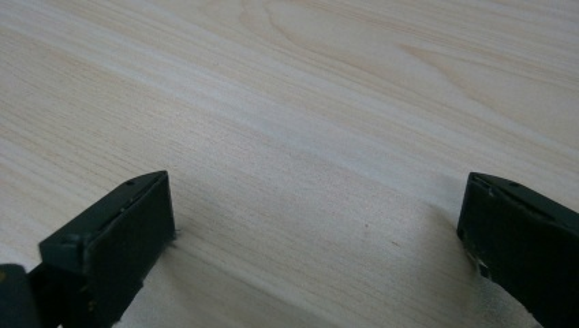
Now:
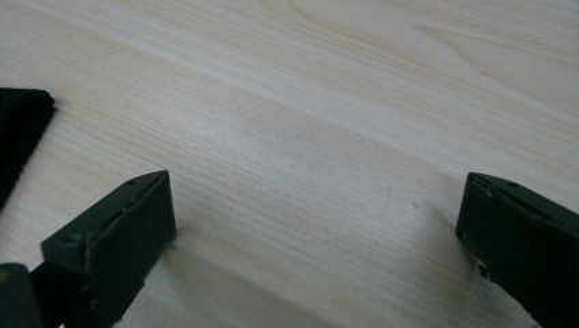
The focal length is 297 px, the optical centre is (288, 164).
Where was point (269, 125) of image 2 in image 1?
[244, 154]
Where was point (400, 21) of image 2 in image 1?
[385, 41]
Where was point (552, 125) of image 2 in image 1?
[540, 153]
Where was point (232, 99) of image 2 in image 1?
[206, 125]
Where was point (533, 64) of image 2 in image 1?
[521, 88]
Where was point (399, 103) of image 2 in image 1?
[381, 130]
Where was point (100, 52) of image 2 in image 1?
[71, 75]
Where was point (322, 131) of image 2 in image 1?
[299, 161]
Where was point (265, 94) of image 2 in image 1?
[241, 121]
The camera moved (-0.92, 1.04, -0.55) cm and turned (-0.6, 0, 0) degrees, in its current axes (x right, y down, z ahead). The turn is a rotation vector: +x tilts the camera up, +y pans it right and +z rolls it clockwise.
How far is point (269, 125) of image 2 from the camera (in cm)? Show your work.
In image 1: (244, 154)
Lens distortion: small
With the camera's turn undone = (244, 154) rotated by (0.6, 0, 0) degrees = (244, 151)
Disparity in y = 151 - 125 = 26 px
Pixels from centre = 151 - 164 = -13 px
Depth = (focal length * move down - pixels from centre * move ahead) / disparity = (297 * 1.04 - (-13) * (-0.55)) / 26 = (308.88 - 7.15) / 26 = 301.73 / 26 = 11.6 cm
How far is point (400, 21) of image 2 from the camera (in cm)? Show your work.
In image 1: (385, 41)
Lens distortion: small
With the camera's turn undone = (385, 41) rotated by (0.6, 0, 0) degrees = (385, 37)
Disparity in y = 37 - 21 = 16 px
Pixels from centre = 37 - 164 = -127 px
Depth = (focal length * move down - pixels from centre * move ahead) / disparity = (297 * 1.04 - (-127) * (-0.55)) / 16 = (308.88 - 69.85) / 16 = 239.03 / 16 = 14.9 cm
